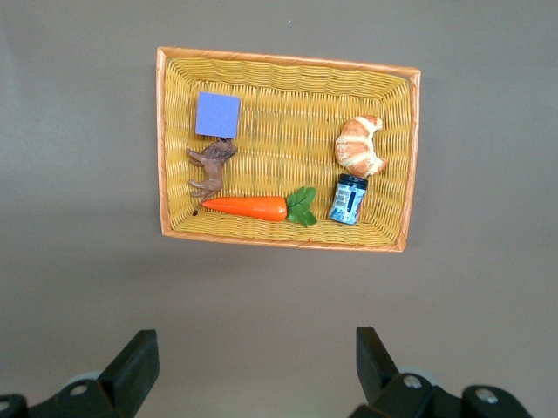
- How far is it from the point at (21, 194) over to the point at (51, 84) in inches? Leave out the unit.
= 7.6
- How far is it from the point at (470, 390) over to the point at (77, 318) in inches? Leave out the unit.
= 26.8
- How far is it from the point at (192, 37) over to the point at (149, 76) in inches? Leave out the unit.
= 3.7
